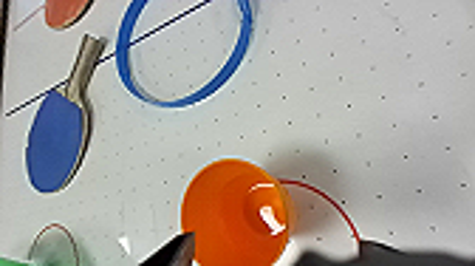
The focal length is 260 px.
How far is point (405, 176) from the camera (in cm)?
18.9
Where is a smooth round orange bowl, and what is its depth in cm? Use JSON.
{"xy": [238, 216], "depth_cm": 23.5}
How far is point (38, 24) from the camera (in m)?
0.532
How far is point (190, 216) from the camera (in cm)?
19.1
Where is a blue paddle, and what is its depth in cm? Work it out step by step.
Position in the image: (60, 131)
Opposite edges: (40, 191), (91, 37)
Size in the image = sqrt((91 - 40)^2 + (191 - 37)^2) = 162 px
True size: about 25.0 cm
Distance from the camera = focal length * true size / size in the image = 260 * 25.0 / 162 = 40.1 cm
